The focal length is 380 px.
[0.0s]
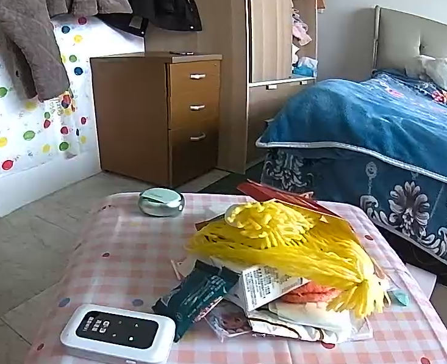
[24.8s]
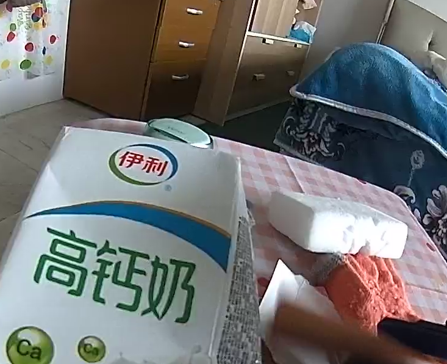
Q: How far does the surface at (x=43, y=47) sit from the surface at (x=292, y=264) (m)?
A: ~1.42 meters.
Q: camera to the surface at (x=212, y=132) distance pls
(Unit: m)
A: ~1.60 meters.
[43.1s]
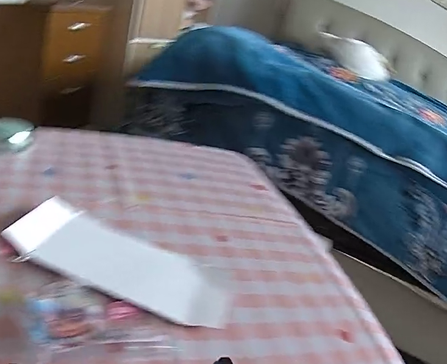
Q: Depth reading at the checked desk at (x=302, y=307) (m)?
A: ~0.29 meters.
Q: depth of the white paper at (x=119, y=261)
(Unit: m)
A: ~0.26 meters.
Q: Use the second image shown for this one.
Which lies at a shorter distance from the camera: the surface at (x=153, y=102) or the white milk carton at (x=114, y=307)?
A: The white milk carton at (x=114, y=307).
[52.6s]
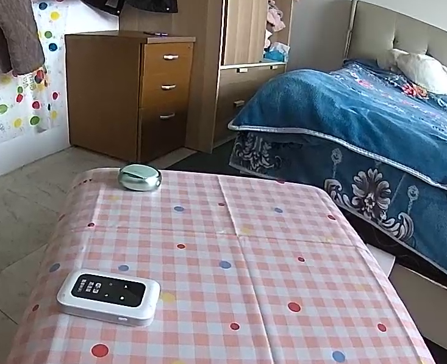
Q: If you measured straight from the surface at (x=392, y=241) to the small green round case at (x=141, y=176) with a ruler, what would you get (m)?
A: ~0.58 meters.
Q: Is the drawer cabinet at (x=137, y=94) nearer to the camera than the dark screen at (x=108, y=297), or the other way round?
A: The dark screen.
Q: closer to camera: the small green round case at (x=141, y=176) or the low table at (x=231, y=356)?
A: The low table.
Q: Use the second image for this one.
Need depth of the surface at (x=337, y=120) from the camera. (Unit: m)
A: ~0.60 meters.
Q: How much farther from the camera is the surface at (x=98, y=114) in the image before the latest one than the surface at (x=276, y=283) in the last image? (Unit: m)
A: 1.28 meters.
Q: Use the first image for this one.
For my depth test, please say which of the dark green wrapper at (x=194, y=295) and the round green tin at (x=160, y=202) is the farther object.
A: The round green tin.
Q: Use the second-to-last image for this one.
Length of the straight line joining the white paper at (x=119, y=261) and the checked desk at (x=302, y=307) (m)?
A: ~0.15 meters.
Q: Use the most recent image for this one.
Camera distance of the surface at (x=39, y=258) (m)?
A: ~1.02 meters.
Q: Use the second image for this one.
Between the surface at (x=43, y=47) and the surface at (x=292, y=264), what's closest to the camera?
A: The surface at (x=292, y=264).
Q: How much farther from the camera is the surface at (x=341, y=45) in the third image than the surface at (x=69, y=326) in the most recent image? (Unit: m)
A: 1.74 meters.
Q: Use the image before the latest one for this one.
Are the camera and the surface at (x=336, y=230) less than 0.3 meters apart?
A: No.
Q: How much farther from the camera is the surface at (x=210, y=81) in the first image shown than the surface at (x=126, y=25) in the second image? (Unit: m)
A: 0.41 meters.
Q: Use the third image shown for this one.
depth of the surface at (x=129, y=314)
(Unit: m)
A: ~0.22 meters.
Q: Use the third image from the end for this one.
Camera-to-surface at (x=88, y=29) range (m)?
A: ~1.37 meters.
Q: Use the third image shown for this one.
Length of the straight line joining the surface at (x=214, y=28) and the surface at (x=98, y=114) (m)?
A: ~1.18 meters.
